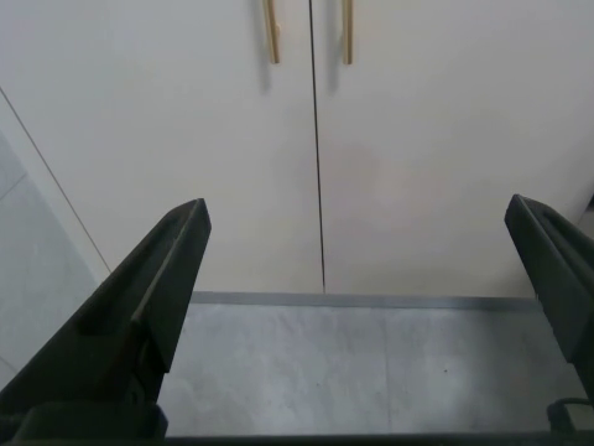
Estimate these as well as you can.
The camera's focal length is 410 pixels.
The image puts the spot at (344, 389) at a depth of 70.7 centimetres.
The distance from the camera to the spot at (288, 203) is 60.9 centimetres.
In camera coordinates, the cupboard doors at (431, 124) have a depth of 50.0 centimetres.
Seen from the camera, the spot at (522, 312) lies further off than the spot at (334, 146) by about 24.2 centimetres.
